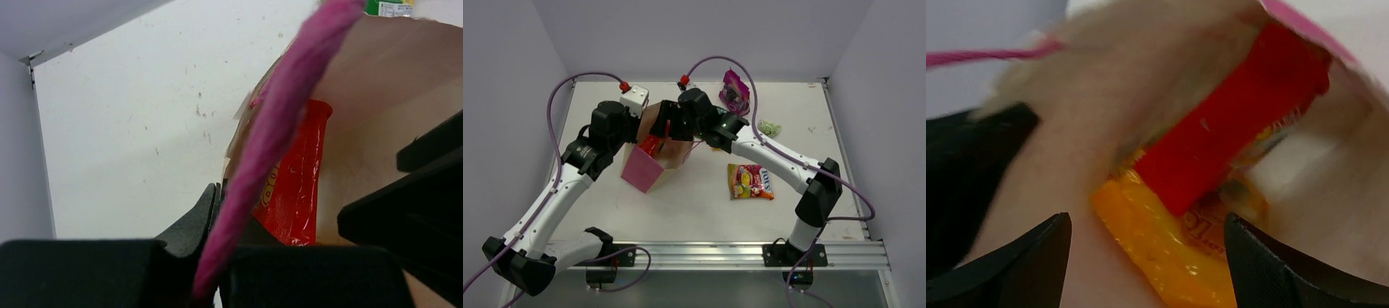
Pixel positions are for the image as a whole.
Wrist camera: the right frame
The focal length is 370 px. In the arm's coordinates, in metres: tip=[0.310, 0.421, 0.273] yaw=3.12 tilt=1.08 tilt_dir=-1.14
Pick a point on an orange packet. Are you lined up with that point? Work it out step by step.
Orange packet: pixel (1168, 264)
Going straight down, the gripper lands at: (1312, 198)
Gap right in the picture ≈ -0.045 m
Gap up in the picture ≈ -0.039 m
Picture right, in the arm's axes = (cos(yaw), sin(yaw)) = (cos(3.12), sin(3.12)) = (-1.000, 0.022)
Picture up, in the arm's axes = (-sin(yaw), cos(yaw)) = (-0.022, -1.000)
Move = gap right × picture right + gap up × picture up = -0.045 × (-1.000, 0.022) + (-0.039) × (-0.022, -1.000) = (0.046, 0.038) m
Goal = tip + move = (0.310, 0.421) + (0.046, 0.038) = (0.356, 0.459) m
Length of the move = √(0.046² + 0.038²) = 0.060 m
Lined up (within 0.02 m)? 0.060 ≥ 0.02, so no
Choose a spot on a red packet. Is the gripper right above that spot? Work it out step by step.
Red packet: pixel (1233, 122)
Going straight down, the gripper lands at: (1312, 198)
Gap right in the picture ≈ -0.011 m
Gap up in the picture ≈ 0.053 m
Picture right, in the arm's axes = (cos(yaw), sin(yaw)) = (cos(3.12), sin(3.12)) = (-1.000, 0.022)
Picture up, in the arm's axes = (-sin(yaw), cos(yaw)) = (-0.022, -1.000)
Move = gap right × picture right + gap up × picture up = -0.011 × (-1.000, 0.022) + 0.053 × (-0.022, -1.000) = (0.010, -0.053) m
Goal = tip + move = (0.310, 0.421) + (0.010, -0.053) = (0.320, 0.368) m
Length of the move = √(0.010² + (-0.053)²) = 0.054 m
Lined up (within 0.02 m)? 0.054 ≥ 0.02, so no
